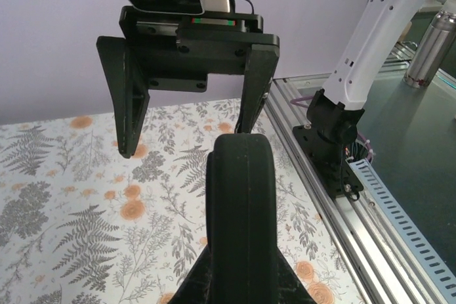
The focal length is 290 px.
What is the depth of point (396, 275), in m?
0.427
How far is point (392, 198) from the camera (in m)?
0.526
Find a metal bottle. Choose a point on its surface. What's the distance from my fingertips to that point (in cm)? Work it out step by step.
Where the fingertips would meet: at (240, 259), depth ~ 9.5 cm
Metal bottle: at (443, 29), depth ~ 69.0 cm
Forward = object depth - fingertip depth = 69.0 - 9.5 = 59.5 cm
Right of the fingertips ~ 51.1 cm
Down from the fingertips ~ -34.8 cm
Straight-line distance = sqrt(forward**2 + right**2 + down**2) = sqrt(59.5**2 + 51.1**2 + (-34.8)**2) = 85.8 cm
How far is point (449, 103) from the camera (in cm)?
74.5
